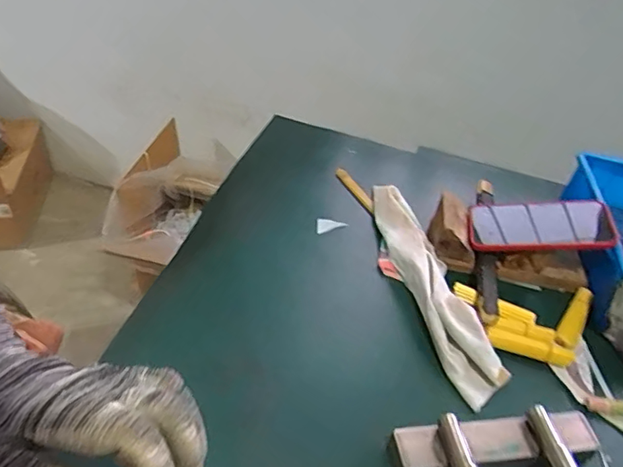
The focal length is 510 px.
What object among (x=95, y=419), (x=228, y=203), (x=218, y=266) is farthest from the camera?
(x=228, y=203)

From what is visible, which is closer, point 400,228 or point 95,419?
point 95,419

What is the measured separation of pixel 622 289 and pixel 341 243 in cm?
32.9

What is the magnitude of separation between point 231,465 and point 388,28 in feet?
3.724

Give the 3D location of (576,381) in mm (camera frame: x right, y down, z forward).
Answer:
(289, 161, 553)

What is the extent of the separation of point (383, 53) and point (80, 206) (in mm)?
1031

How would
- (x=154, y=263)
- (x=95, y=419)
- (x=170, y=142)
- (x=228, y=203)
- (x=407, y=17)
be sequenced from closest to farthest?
(x=95, y=419) < (x=228, y=203) < (x=154, y=263) < (x=407, y=17) < (x=170, y=142)

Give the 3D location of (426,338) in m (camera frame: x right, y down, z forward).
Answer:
(0.130, 0.119, 0.571)

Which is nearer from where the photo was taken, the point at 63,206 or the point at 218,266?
the point at 218,266

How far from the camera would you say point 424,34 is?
4.090 ft

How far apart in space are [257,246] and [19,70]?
4.164 ft

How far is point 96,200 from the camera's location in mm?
1616

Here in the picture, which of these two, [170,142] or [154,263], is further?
[170,142]

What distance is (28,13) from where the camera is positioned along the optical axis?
4.902 feet

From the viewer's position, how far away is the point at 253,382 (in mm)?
527

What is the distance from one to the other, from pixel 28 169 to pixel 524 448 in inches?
60.37

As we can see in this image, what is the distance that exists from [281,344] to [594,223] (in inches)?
16.97

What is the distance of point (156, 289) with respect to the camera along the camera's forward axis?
58.8cm

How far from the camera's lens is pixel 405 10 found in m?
1.218

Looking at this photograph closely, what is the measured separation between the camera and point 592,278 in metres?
0.682

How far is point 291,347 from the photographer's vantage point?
1.844 feet

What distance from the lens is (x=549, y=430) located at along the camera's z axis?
46.6cm

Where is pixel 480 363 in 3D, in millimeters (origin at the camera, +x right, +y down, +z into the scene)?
(180, 139, 541)
